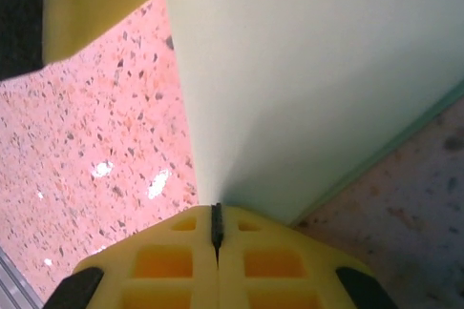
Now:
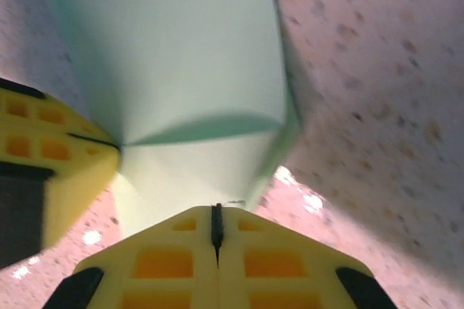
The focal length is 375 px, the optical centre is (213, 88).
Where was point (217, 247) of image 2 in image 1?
on the gripper
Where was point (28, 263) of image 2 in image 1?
[31, 146]
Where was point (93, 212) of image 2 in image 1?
[131, 38]
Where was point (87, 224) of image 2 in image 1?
[120, 64]
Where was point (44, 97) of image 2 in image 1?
out of view
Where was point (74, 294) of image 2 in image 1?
on the gripper
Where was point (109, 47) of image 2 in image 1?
out of view
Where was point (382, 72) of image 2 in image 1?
out of view
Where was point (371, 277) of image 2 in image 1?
on the gripper
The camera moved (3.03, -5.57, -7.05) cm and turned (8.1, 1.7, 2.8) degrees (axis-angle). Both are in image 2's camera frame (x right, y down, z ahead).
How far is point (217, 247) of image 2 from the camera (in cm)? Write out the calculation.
Same point in image 1: it moves with the camera, so can't triangulate
Depth ≈ 6.9 cm
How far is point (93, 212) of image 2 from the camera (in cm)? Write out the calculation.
Same point in image 1: (131, 38)
Lens distortion: small
Without the rotation = (131, 38) rotated by (-8.1, -1.7, -2.8) degrees = (119, 95)
Parallax in y = 95 − 212 = -117 px
Pixels from centre = 95 − 88 = 7 px
Depth = (focal length × move down − pixels from centre × move ahead) ÷ parallax = (375 × (-5.57) − 7 × (-7.05)) ÷ (-117) = (-2088.75 − (-49.35)) ÷ (-117) = -2039.4 ÷ (-117) = 17.4 cm
